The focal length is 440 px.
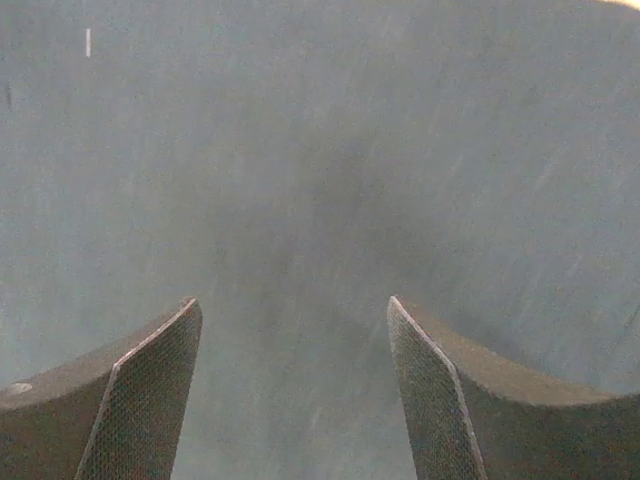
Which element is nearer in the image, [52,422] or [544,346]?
[52,422]

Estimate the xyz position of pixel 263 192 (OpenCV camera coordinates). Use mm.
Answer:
(-34, -28, 261)

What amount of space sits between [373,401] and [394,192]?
0.122 metres

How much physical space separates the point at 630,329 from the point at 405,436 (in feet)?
0.435

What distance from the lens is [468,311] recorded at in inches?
9.58

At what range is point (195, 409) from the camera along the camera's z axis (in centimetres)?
28.2

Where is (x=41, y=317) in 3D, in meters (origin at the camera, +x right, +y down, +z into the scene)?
(-0.197, 0.055, 0.302)

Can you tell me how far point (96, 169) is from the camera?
0.283 metres

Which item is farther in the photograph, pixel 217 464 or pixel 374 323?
pixel 217 464

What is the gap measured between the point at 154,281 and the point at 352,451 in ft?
0.535

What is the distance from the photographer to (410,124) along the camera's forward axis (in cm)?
24.3

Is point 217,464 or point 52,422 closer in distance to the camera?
point 52,422

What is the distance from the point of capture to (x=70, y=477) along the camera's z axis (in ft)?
0.226

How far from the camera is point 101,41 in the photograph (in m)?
0.276

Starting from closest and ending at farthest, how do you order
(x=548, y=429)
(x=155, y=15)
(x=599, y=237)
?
(x=548, y=429) → (x=599, y=237) → (x=155, y=15)

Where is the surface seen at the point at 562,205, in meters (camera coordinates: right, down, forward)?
(0.126, -0.018, 0.230)

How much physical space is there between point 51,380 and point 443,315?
20.5 cm

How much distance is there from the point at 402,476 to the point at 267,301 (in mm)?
131

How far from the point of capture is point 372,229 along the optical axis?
0.250 meters

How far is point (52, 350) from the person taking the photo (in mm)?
302

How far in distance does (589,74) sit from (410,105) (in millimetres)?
88

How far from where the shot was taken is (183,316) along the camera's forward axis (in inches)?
5.04

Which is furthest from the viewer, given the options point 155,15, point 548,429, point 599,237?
point 155,15
